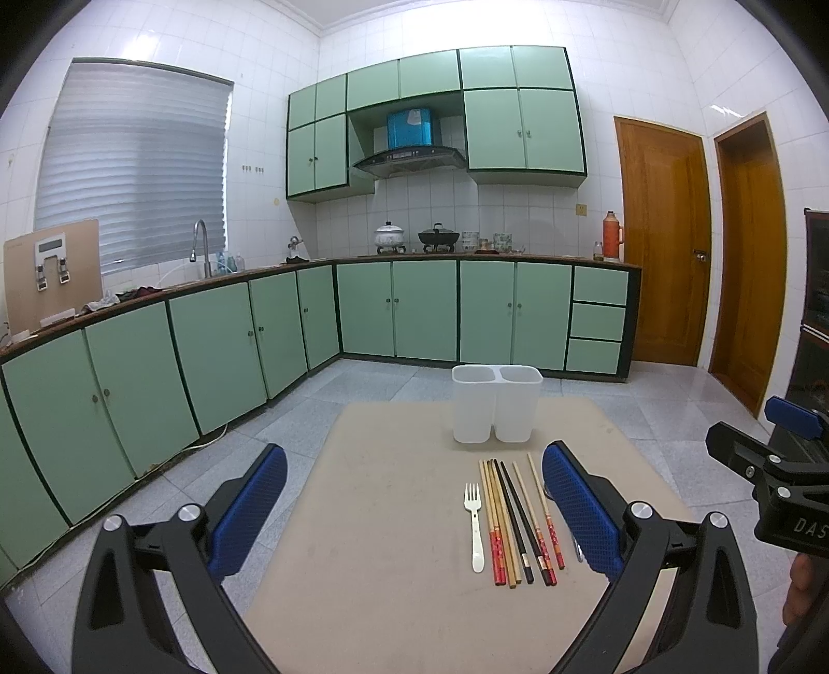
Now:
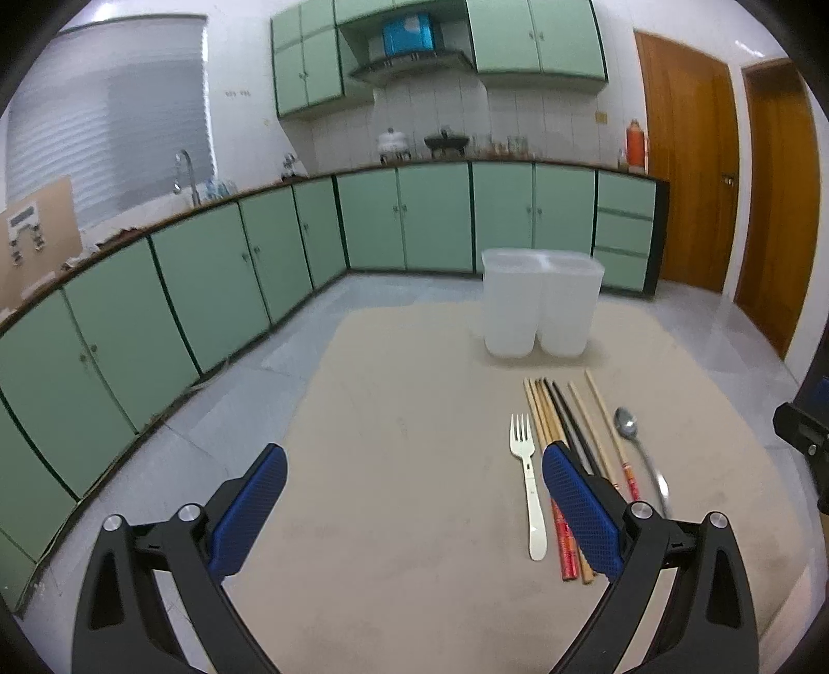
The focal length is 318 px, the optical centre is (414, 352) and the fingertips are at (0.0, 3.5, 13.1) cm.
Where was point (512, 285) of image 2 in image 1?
[472, 392]
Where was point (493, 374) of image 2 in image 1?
[457, 455]
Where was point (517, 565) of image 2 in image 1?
[465, 575]
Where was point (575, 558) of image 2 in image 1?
[504, 571]
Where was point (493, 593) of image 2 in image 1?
[447, 592]
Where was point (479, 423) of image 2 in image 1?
[443, 488]
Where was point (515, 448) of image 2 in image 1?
[467, 505]
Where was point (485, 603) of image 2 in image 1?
[441, 596]
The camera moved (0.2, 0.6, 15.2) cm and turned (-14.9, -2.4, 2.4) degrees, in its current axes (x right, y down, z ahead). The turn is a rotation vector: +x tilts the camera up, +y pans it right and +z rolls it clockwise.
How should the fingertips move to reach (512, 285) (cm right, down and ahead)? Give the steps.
Same point in image 1: (472, 392)
Lens distortion: too large to triangulate
Depth ≈ 34.7 cm
Right of the camera ≈ 11.2 cm
Down from the camera ≈ -7.7 cm
From the fingertips = (right, down, depth) − fingertips = (11.2, -7.7, 34.7) − (0.0, 3.5, 13.1) = (11.2, -11.2, 21.6) cm
Would the fingertips close on that exact spot? no
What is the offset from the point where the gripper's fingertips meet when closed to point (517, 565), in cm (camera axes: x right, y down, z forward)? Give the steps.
Same point in image 1: (465, 575)
Lens distortion: too large to triangulate
Depth ≈ 18.7 cm
Right of the camera ≈ 7.6 cm
Down from the camera ≈ 15.6 cm
From the fingertips = (right, down, depth) − fingertips = (7.6, 15.6, 18.7) − (0.0, 3.5, 13.1) = (7.6, 12.1, 5.6) cm
Would the fingertips close on that exact spot? no
